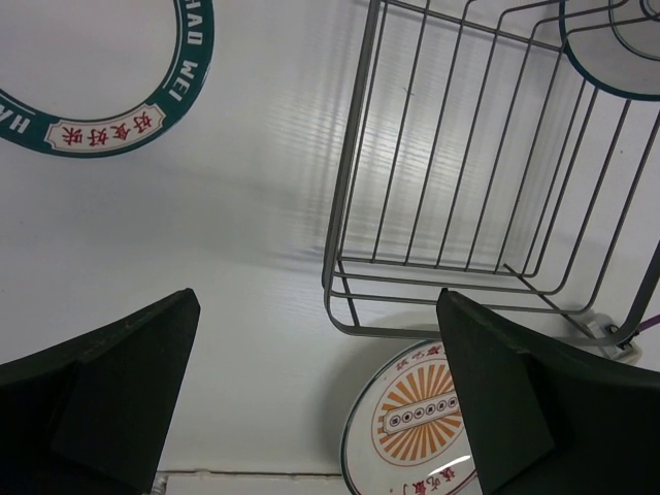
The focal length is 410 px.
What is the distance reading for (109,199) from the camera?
0.295 metres

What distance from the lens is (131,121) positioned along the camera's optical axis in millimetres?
280

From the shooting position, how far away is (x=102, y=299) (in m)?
0.317

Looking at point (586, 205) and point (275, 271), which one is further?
point (586, 205)

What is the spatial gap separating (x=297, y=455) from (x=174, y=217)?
0.270m

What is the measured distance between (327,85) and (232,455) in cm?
35.1

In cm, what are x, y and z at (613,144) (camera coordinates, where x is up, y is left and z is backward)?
(9.6, -26.1, -37.3)

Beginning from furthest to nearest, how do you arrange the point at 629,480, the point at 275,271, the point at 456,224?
1. the point at 456,224
2. the point at 275,271
3. the point at 629,480

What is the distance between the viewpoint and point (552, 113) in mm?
355

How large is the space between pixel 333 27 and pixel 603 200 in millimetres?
309

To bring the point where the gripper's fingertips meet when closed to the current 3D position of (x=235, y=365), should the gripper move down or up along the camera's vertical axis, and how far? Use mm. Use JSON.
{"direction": "down", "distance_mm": 87}

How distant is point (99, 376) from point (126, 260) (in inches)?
9.95

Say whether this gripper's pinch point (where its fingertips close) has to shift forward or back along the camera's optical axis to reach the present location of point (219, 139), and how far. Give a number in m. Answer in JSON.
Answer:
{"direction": "forward", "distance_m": 0.150}

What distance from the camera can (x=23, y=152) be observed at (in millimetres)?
273

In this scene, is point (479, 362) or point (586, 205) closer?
point (479, 362)

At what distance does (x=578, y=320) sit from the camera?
437mm

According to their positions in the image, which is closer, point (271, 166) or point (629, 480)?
point (629, 480)

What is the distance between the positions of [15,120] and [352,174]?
23.5cm

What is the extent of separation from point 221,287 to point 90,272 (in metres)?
0.099

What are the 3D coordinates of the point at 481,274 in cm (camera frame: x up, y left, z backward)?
(-2.6, -14.3, -39.0)

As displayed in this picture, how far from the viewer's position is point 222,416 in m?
0.375

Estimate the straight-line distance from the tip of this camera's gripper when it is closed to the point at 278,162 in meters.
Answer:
0.189

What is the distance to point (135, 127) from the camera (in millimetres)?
281

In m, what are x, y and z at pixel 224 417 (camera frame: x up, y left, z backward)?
(-0.158, 0.103, -0.376)

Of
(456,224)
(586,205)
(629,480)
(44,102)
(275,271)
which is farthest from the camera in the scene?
(586,205)

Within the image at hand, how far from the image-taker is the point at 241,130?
11.87 inches

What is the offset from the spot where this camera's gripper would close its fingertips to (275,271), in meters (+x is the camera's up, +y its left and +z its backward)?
(-0.002, 0.042, -0.193)
